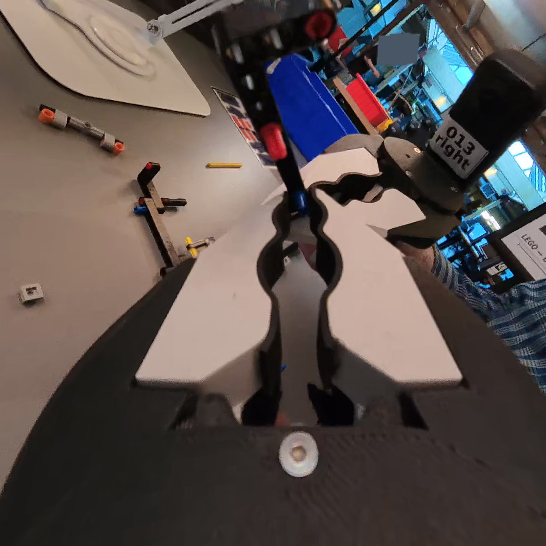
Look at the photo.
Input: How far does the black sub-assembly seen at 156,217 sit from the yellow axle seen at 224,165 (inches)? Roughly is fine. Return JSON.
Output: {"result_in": 6}
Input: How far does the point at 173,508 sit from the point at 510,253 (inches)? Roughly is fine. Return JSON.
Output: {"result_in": 31}
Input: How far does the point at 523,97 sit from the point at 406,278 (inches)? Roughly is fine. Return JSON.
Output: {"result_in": 6}
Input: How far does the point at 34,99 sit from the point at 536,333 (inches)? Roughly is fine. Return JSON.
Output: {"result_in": 17}
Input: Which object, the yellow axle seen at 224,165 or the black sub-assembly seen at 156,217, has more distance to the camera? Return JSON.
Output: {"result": "yellow axle"}
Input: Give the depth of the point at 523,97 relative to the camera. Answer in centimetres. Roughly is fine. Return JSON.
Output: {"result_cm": 16}
